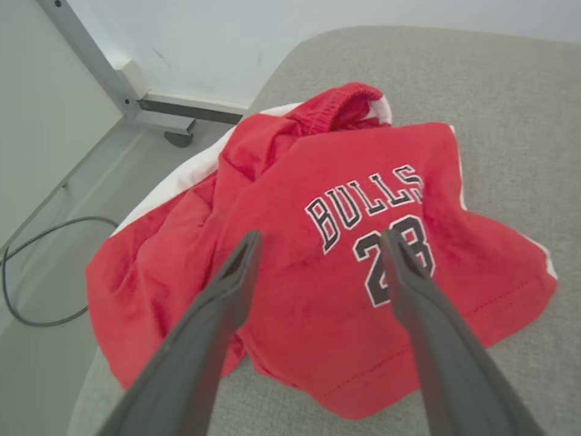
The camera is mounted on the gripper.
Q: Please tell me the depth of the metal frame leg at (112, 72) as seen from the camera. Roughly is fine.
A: about 65 centimeters
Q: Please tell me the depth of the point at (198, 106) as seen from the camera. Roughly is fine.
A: about 71 centimeters
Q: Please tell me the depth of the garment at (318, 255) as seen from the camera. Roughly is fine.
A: about 13 centimeters
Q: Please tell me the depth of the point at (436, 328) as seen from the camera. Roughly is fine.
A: about 7 centimeters
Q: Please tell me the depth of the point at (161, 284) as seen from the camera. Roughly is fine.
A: about 13 centimeters
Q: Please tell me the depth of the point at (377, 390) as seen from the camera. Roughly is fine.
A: about 12 centimeters
